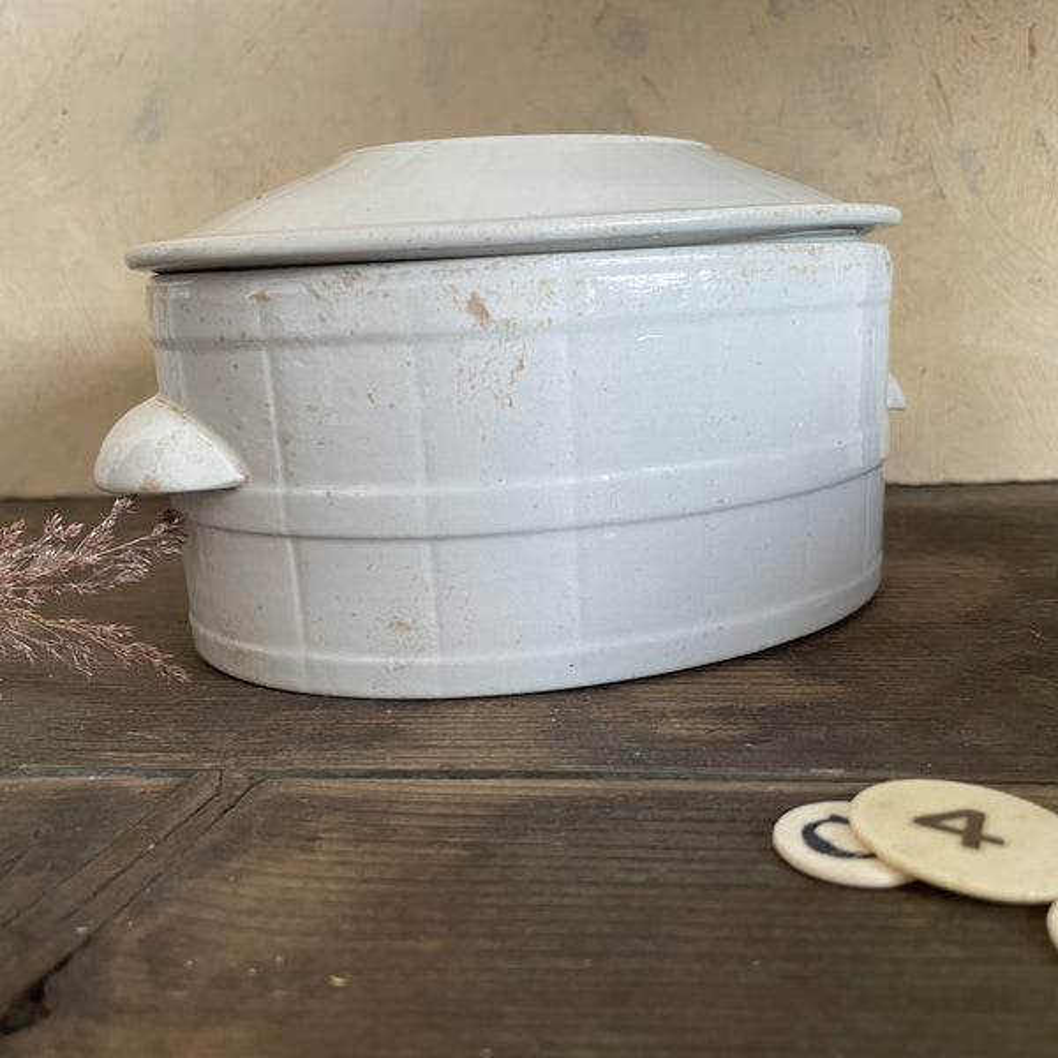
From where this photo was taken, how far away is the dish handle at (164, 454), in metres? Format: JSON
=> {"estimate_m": 0.428}
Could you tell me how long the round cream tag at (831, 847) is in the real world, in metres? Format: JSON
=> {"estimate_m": 0.028}
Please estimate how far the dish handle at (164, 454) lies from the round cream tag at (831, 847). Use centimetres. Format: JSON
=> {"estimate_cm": 19.2}
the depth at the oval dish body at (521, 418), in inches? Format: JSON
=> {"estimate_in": 16.3}
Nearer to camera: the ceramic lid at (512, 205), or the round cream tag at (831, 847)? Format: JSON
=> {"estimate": "round cream tag"}
